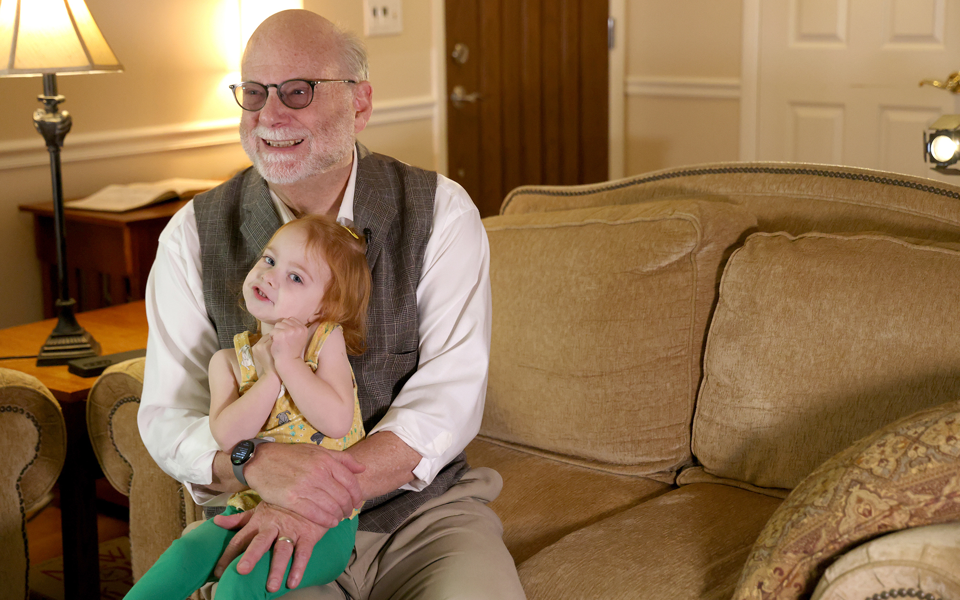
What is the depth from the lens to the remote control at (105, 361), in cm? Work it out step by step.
Edge pixels: (68, 367), (145, 355)
True size across the line of sight ≈ 15.5 cm
Apparent size = sqrt((145 - 68)^2 + (367 - 355)^2) = 78 px
Focal length ≈ 920 px
Depth = focal length * true size / apparent size = 920 * 15.5 / 78 = 182.8 cm
